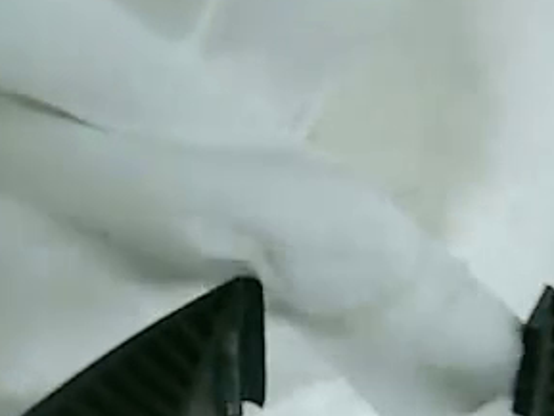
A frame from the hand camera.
**Question:** Not the pixel distance, the real one: how far is the spot at pixel [177, 22] from the spot at pixel [386, 4]? Measure in inches. Answer in JSON.
**Answer:** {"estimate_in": 1.2}

**Question:** Which object lies further away from the lens, the spot at pixel [386, 4] or the spot at pixel [91, 311]? Answer in JSON.
**Answer:** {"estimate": "spot at pixel [91, 311]"}

**Question:** distance camera the spot at pixel [177, 22]
Measure in inches. Answer in JSON.
**Answer:** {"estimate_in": 5.0}

**Question:** Is the spot at pixel [192, 156] at less than 2.5 inches from the camera? Answer in JSON.
**Answer:** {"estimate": false}

**Question:** Quick check: how far is the spot at pixel [524, 315] from the spot at pixel [91, 311]? Measure in inches. Answer in JSON.
**Answer:** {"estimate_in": 2.9}

**Question:** How far is the spot at pixel [524, 315] from where the picture was taken? Measure in inches. Answer in JSON.
**Answer:** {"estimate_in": 5.8}

**Question:** Looking at this photo, what's the depth of the spot at pixel [69, 100]? Measure in inches. Answer in JSON.
**Answer:** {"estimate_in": 5.2}

